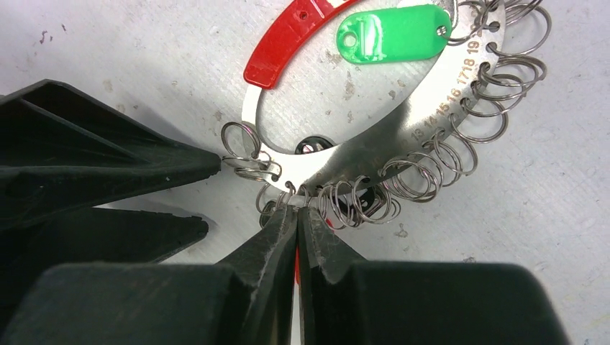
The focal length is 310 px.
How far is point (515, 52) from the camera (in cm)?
13.4
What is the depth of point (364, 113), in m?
0.15
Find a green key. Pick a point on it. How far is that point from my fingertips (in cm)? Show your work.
Where the fingertips would meet: at (296, 210), depth ≈ 14.9 cm
Green key: at (390, 35), depth ≈ 13.7 cm
Forward = object depth - fingertip depth = 13.7 - 14.9 = -1.2 cm
Right of the fingertips ≈ 4.2 cm
Down from the fingertips ≈ -7.8 cm
Total distance = √(forward² + right² + down²) = √((-1.2)² + 4.2² + (-7.8)²) = 8.9 cm
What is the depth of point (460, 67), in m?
0.14
